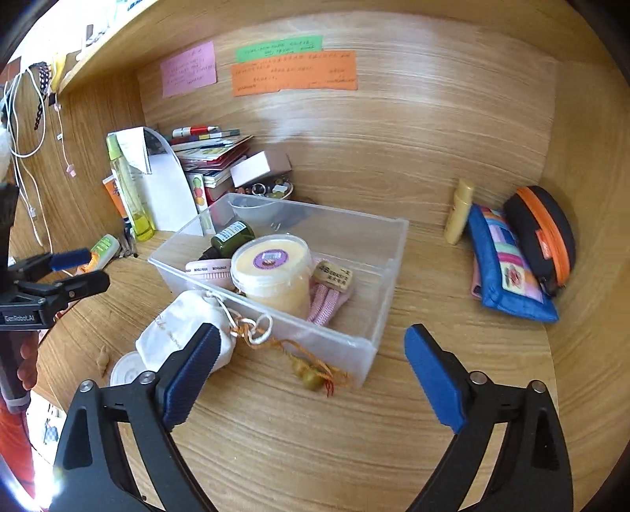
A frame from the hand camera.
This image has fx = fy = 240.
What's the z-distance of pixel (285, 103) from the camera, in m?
Depth: 0.33 metres.
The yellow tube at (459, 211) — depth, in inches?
12 inches, roughly.
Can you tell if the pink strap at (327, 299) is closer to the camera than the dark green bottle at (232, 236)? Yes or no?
Yes.
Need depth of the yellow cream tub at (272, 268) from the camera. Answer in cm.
Depth: 19 centimetres.
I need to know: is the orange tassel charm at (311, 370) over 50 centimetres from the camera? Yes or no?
No.
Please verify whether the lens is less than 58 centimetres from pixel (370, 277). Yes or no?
Yes.
